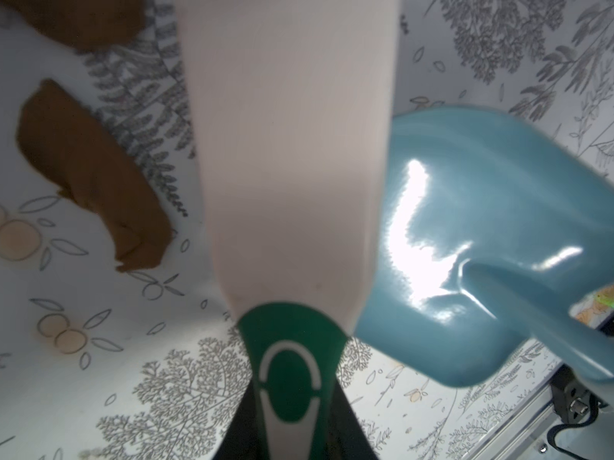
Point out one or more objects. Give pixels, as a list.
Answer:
- brush (288, 160)

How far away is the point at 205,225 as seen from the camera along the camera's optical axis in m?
0.09

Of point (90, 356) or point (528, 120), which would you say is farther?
point (528, 120)

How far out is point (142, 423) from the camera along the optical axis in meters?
0.10

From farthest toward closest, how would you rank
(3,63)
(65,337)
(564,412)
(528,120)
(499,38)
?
1. (564,412)
2. (528,120)
3. (499,38)
4. (65,337)
5. (3,63)

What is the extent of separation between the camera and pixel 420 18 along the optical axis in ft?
0.35

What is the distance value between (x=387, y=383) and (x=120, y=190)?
0.542 feet

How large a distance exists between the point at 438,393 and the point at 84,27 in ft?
0.80

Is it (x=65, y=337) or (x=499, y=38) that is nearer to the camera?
(x=65, y=337)

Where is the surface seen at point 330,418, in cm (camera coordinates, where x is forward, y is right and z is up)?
(6.3, 0.5, -4.2)

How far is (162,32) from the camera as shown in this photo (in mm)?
75

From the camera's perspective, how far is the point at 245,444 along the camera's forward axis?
56 millimetres

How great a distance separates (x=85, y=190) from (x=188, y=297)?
0.158 feet

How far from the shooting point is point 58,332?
0.08 meters

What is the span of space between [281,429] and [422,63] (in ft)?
0.43

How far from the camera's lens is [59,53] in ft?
0.22

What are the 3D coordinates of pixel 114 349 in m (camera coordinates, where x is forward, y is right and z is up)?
(0.093, -0.073, -0.042)

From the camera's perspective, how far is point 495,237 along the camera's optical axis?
0.10 meters
